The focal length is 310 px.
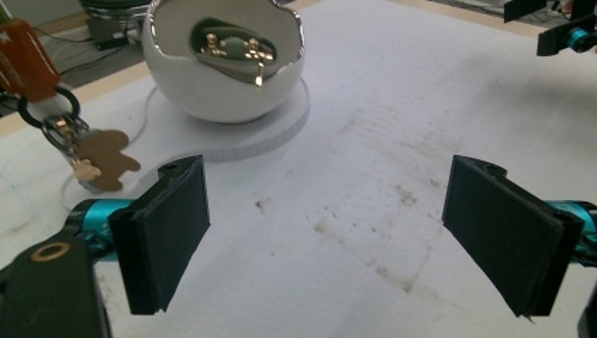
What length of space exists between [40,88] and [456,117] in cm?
34.6

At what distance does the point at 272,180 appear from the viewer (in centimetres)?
25.7

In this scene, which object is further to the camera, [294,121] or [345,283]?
[294,121]

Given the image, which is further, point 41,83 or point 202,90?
point 202,90

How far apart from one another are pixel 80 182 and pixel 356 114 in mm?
250

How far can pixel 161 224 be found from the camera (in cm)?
7.4

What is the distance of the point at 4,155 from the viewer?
10.86 inches

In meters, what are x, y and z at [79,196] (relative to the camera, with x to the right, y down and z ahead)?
(-0.164, 0.020, 0.227)

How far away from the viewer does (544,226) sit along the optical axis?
6.6 centimetres

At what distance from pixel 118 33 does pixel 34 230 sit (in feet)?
6.66

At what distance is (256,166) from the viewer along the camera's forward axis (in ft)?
0.88

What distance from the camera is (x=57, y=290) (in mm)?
52

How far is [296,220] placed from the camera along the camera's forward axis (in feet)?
0.75

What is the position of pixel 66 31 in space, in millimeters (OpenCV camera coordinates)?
(-1437, -852, 1878)

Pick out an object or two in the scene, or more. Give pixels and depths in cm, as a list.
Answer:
- brown bear-shaped charm [99, 159]: 20.7 cm
- white egg-shaped bowl [221, 64]: 21.0 cm
- orange tag [24, 59]: 15.4 cm

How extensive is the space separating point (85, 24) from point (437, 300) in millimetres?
2426

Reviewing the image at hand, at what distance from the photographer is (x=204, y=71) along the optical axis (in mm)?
217

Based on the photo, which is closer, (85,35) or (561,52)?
(561,52)
